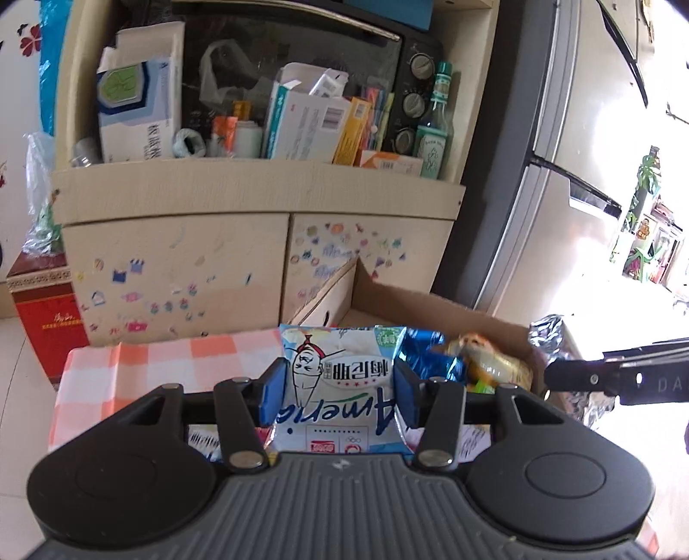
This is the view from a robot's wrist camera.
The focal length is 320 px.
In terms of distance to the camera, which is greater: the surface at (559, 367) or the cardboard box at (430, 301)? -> The cardboard box at (430, 301).
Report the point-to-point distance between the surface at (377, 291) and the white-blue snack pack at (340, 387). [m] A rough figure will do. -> About 0.30 metres.
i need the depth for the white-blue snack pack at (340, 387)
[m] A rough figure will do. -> About 0.14 metres.
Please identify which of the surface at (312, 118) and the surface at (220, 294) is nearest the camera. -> The surface at (312, 118).
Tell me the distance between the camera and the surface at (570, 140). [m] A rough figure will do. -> About 0.35 metres.
